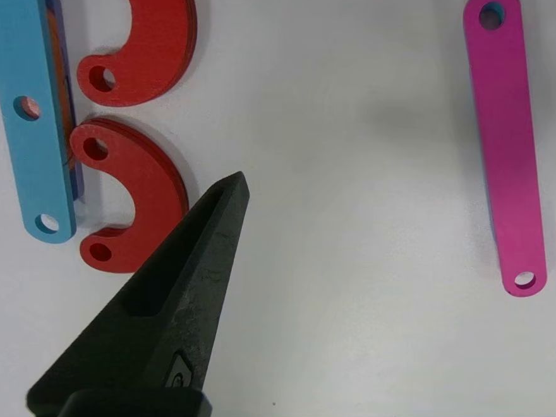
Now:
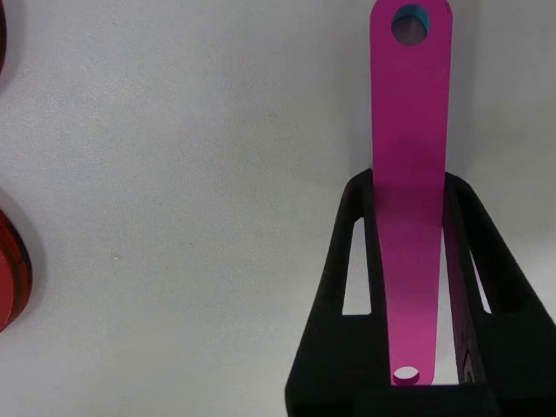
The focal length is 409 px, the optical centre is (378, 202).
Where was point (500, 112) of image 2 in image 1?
[534, 87]
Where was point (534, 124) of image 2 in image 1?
out of view
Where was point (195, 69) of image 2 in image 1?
[319, 59]
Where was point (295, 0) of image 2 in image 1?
[392, 10]
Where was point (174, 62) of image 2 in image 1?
[305, 55]
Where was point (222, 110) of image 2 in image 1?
[335, 89]
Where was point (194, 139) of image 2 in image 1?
[314, 110]
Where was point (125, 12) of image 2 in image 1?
[275, 21]
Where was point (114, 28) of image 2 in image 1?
[267, 32]
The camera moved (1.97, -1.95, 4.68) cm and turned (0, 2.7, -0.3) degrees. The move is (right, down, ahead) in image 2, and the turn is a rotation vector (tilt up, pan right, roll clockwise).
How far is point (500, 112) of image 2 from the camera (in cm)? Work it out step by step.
Same point in image 1: (534, 87)
Lens distortion: small
Without the rotation = (534, 87) rotated by (0, -2.7, 0.3) degrees = (513, 90)
Shift in y = 90 - 112 = -22 px
Pixels from centre = 90 - 202 = -112 px
Depth = (focal length * move down - pixels from centre * move ahead) / shift = (409 * (-1.95) - (-112) * 4.68) / (-22) = (-797.55 - (-524.16)) / (-22) = -273.39 / (-22) = 12.4 cm
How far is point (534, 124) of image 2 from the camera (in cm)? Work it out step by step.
Same point in image 1: out of view, so can't triangulate
Estimated depth ≈ 12.0 cm
